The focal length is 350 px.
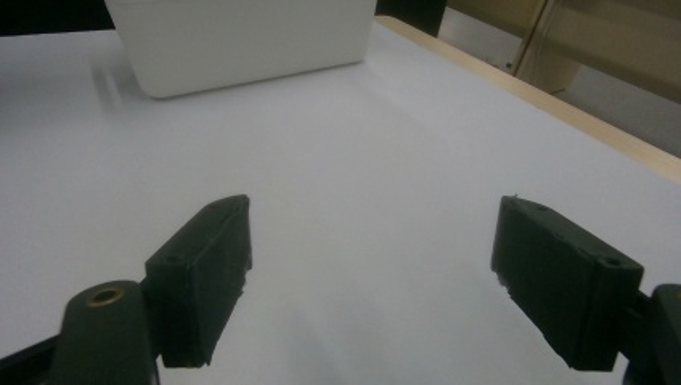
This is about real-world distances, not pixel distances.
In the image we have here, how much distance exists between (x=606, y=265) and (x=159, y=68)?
353mm

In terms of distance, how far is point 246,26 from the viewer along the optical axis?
329 mm

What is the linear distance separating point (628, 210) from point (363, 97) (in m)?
0.254

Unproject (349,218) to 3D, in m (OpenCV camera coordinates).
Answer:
(0.007, 0.018, 0.245)

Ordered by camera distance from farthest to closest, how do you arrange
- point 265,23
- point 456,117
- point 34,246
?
point 456,117 → point 265,23 → point 34,246

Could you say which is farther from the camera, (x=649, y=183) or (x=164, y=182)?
(x=649, y=183)

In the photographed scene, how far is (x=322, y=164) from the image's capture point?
0.937 feet

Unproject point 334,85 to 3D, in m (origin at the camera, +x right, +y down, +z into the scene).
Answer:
(-0.005, -0.120, 0.389)

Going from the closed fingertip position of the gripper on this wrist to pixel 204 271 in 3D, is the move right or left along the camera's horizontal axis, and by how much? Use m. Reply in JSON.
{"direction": "left", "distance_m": 0.035}

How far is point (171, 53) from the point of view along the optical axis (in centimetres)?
31.1

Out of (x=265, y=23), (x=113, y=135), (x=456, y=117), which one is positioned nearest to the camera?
(x=113, y=135)

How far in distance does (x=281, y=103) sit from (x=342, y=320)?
235mm

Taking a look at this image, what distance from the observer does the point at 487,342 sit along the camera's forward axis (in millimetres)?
186

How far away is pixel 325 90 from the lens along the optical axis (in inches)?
14.90

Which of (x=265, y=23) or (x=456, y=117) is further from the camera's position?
(x=456, y=117)

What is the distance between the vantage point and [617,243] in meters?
0.245

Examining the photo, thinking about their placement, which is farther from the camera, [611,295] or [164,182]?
[164,182]

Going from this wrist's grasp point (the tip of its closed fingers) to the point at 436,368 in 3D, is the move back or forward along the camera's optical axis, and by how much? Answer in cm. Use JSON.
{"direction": "forward", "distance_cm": 6.2}

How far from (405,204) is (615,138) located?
0.998 ft

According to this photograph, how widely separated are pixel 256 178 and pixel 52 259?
13.3 centimetres

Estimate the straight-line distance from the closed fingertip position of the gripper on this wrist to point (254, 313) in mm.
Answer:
110

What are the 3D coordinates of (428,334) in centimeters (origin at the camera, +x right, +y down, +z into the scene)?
(4.8, 7.6, 18.7)

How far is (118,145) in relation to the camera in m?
0.283

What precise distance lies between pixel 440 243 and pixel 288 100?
0.215 meters

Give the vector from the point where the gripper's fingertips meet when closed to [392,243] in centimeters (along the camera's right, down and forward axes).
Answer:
(2.6, 2.5, 11.9)

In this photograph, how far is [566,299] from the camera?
74mm

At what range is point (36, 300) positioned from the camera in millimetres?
184
